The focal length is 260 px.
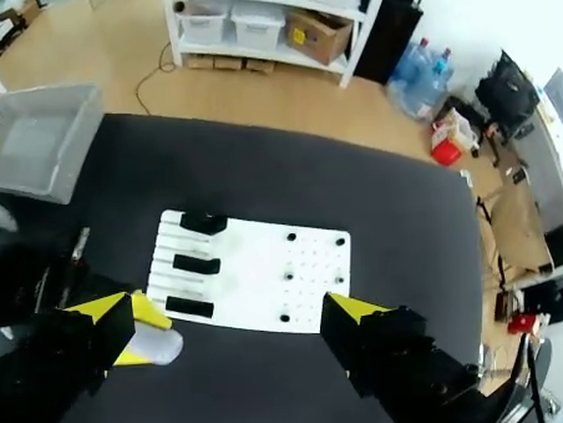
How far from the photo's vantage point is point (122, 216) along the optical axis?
36.2cm

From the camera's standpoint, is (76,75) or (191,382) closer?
(191,382)

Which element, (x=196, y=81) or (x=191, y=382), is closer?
(x=191, y=382)

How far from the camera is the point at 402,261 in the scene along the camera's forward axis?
0.426 metres

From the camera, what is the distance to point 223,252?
14.52 inches

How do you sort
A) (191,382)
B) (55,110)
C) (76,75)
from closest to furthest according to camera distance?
(191,382) → (55,110) → (76,75)

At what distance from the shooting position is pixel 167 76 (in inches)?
56.31

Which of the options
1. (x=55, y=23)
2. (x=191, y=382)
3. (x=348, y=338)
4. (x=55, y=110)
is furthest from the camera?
(x=55, y=23)

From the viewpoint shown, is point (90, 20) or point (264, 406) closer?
point (264, 406)

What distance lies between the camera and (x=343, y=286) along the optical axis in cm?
38.5

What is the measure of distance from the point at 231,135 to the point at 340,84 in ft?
4.859

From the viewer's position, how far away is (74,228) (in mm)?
335

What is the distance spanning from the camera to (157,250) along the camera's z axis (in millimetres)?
349

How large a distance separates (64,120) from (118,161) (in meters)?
0.207

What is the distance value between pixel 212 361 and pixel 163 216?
226mm

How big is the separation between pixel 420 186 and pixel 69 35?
2996 millimetres

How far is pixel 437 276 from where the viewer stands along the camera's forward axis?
0.430 meters

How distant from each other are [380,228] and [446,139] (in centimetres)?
141.9

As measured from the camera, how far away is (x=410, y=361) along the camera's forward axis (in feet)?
0.195

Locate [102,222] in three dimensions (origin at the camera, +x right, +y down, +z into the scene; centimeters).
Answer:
(-28.2, 2.0, 35.1)

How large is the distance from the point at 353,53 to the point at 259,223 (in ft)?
4.921

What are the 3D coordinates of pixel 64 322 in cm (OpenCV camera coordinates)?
(-6.6, 3.6, 5.6)

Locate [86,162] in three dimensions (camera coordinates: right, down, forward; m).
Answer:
(-0.350, -0.089, 0.378)
